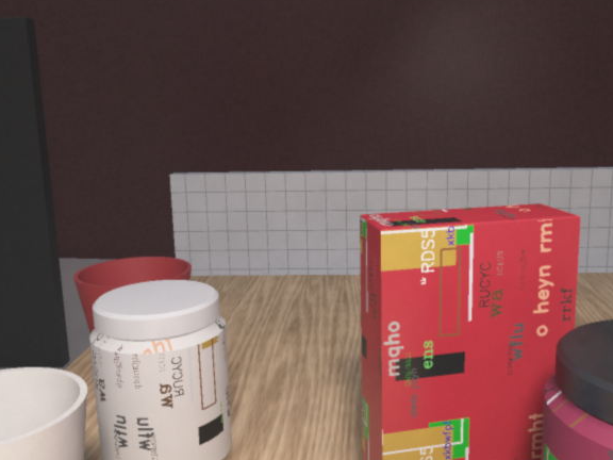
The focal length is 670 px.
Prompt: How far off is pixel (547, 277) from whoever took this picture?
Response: The camera is separated from pixel (547, 277) by 30.5 cm.

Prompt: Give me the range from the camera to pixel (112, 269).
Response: From where the picture was taken, pixel (112, 269) is about 58.2 cm away.

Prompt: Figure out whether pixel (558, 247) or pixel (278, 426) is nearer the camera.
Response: Comparing how far pixel (278, 426) and pixel (558, 247) are from the camera, the nearer is pixel (558, 247).

